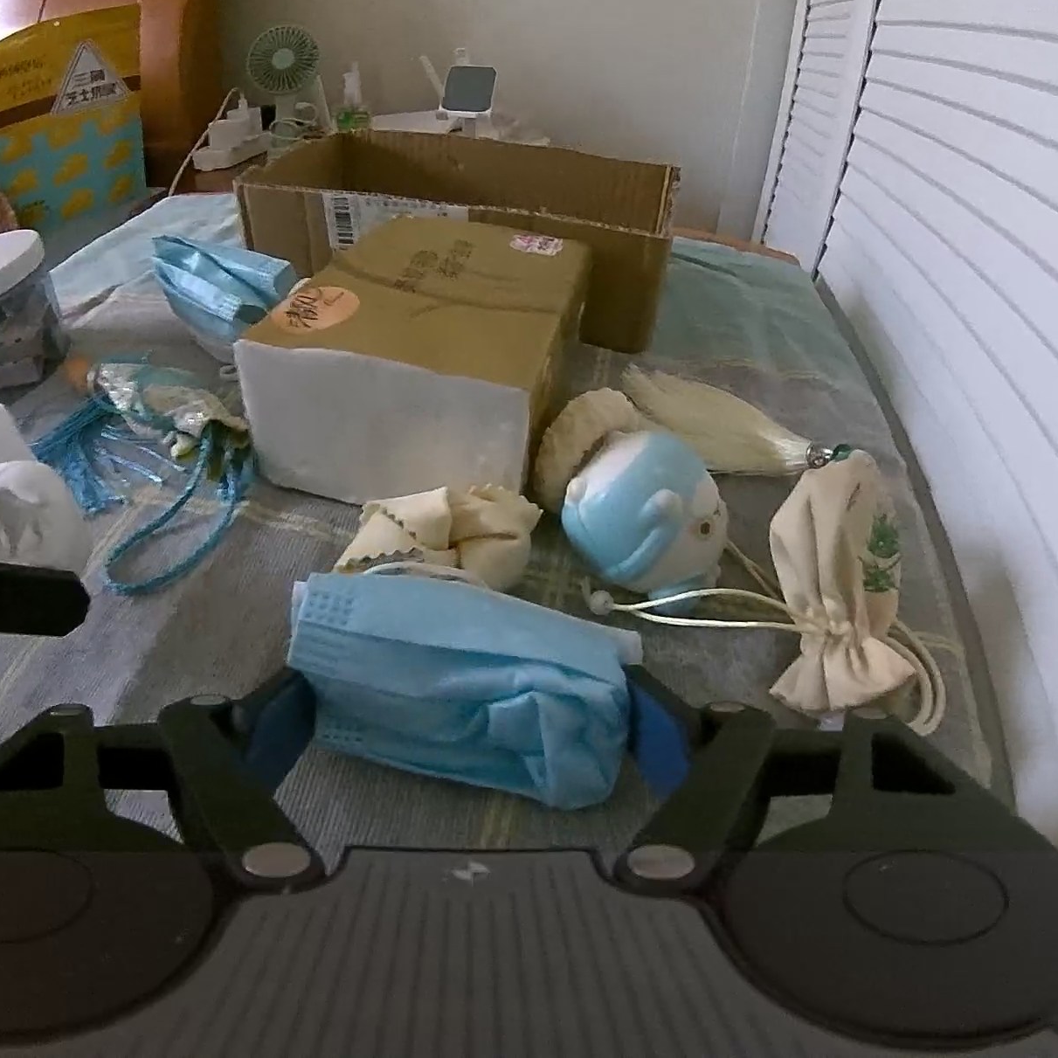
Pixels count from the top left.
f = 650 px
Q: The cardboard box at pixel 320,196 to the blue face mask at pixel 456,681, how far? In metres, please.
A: 0.259 metres
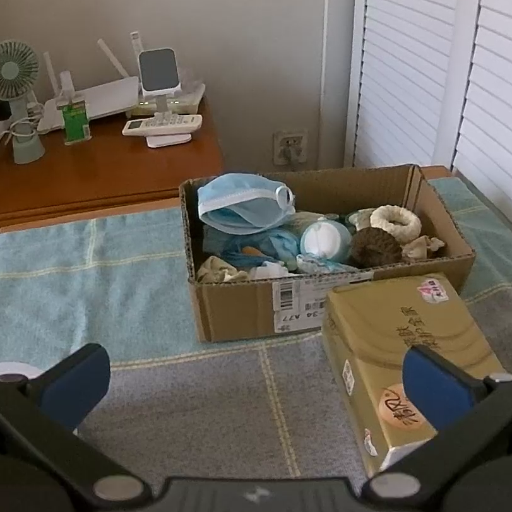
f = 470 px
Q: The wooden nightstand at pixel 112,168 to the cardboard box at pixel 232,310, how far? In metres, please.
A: 0.448 metres
